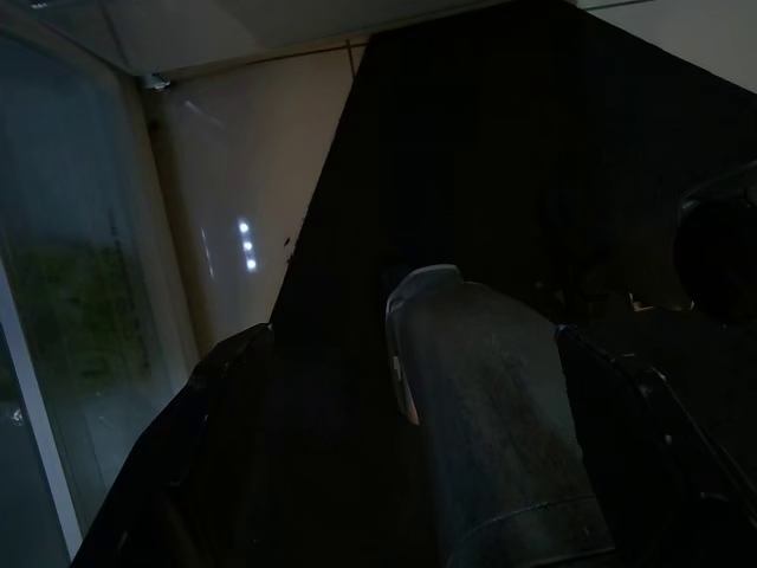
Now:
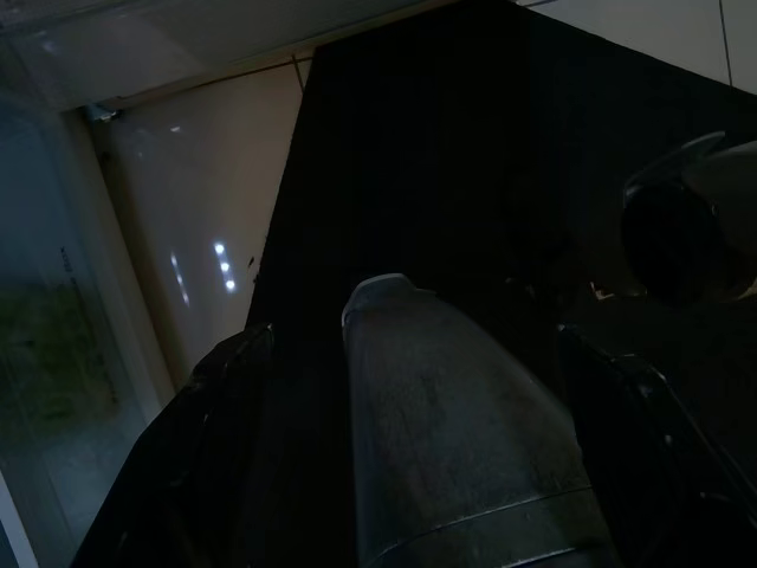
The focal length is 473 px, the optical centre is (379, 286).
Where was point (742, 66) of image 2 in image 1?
out of view
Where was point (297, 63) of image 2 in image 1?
[351, 48]
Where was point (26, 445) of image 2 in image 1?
[67, 398]
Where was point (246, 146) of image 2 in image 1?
[293, 126]
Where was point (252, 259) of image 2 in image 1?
[288, 240]
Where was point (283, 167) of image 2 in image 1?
[327, 151]
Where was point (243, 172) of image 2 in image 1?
[287, 152]
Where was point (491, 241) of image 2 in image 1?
[526, 243]
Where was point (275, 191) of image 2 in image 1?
[316, 173]
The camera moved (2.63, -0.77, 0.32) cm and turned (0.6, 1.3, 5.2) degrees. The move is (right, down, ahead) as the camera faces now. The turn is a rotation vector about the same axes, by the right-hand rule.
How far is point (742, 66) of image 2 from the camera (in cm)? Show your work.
Same point in image 1: out of view, so can't triangulate
Depth ~ 65.0 cm
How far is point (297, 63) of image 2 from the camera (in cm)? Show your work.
Same point in image 1: (351, 48)
Lens distortion: small
Without the rotation = (351, 48) rotated by (-0.6, -1.3, -5.2) degrees = (319, 58)
Parallax in x = 319 - 297 = 22 px
Pixels from centre = 319 - 379 = -60 px
Depth = (focal length * move right - pixels from centre * move ahead) / parallax = (473 * 2.63 - (-60) * 0.32) / 22 = (1243.99 - (-19.2)) / 22 = 1263.19 / 22 = 57.4 cm
